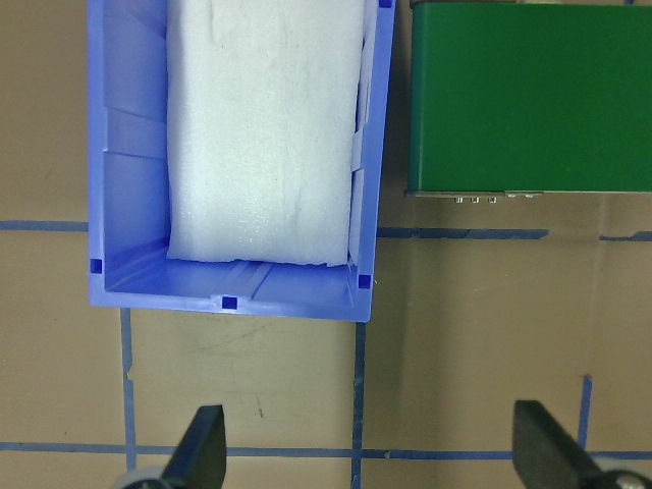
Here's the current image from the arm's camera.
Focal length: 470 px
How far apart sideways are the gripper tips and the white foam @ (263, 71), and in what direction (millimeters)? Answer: It comes to 72 millimeters to the left.
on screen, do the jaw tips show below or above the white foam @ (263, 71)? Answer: The jaw tips appear below the white foam @ (263, 71) in the photo.
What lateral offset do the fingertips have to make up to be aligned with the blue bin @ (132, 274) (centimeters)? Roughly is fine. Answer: 17 centimeters to the left, approximately.
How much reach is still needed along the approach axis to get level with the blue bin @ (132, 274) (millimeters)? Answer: 216 millimeters.
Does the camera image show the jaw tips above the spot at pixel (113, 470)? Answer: Yes.
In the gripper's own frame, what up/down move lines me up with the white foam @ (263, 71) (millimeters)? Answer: Move 181 millimeters up.
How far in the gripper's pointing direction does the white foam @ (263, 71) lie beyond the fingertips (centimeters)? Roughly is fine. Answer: 28 centimeters or so.
